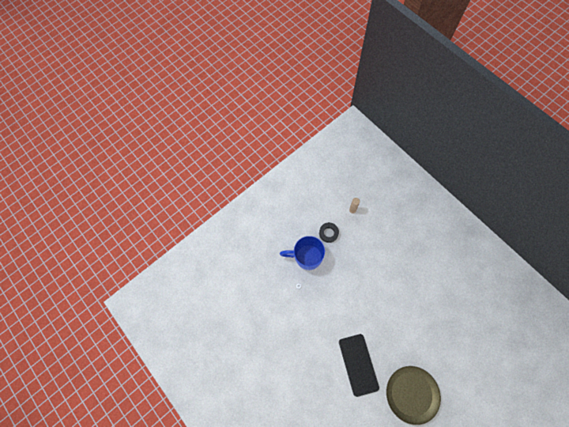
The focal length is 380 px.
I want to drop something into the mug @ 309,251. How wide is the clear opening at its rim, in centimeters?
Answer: 8.4 cm.
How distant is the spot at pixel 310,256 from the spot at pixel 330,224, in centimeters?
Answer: 11.4 cm.
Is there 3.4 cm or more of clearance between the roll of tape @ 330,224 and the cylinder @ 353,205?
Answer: Yep.
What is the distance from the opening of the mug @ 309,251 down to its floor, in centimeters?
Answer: 8.3 cm.
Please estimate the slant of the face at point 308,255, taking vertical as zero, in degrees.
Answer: 90 deg.
